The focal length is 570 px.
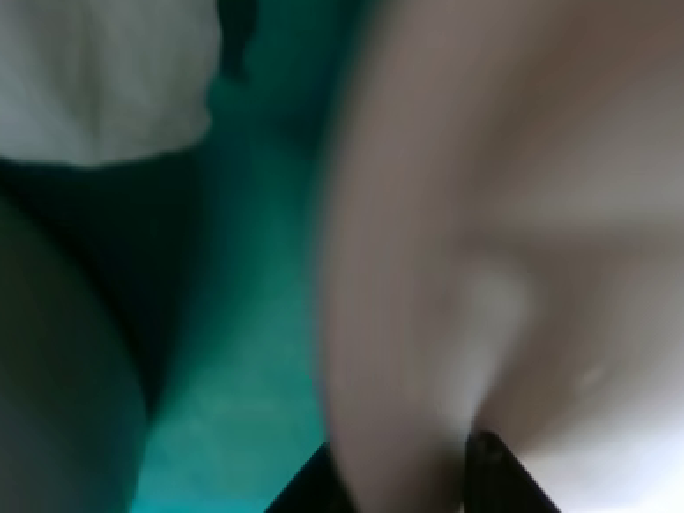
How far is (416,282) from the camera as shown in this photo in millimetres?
78

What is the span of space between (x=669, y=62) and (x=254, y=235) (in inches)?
2.28

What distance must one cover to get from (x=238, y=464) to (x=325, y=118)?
0.074 m

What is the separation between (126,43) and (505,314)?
5.8 centimetres

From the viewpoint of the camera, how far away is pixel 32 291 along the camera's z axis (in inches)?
3.11

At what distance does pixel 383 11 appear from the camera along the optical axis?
0.207 feet

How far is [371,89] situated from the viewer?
0.066 m

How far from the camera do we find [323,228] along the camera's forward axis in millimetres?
80

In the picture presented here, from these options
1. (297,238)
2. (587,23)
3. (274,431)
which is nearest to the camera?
(587,23)

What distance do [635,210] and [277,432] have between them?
2.90 inches

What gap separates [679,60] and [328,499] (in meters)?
0.066

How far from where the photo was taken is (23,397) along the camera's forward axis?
74mm

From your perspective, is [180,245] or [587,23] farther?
[180,245]

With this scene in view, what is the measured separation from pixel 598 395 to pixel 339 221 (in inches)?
2.06

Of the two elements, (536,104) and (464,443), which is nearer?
(536,104)

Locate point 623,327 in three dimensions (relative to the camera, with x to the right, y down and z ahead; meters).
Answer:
(0.043, 0.011, 0.083)

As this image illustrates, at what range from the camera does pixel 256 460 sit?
0.114 meters

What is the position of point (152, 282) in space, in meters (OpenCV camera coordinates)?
(-0.028, 0.004, 0.091)

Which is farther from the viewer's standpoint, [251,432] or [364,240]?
[251,432]

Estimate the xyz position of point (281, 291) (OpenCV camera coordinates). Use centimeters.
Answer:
(-0.9, 0.5, 8.9)

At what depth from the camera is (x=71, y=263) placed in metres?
0.088

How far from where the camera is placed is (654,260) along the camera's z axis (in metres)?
0.076

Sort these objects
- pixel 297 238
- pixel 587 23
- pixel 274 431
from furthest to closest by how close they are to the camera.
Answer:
pixel 274 431 → pixel 297 238 → pixel 587 23
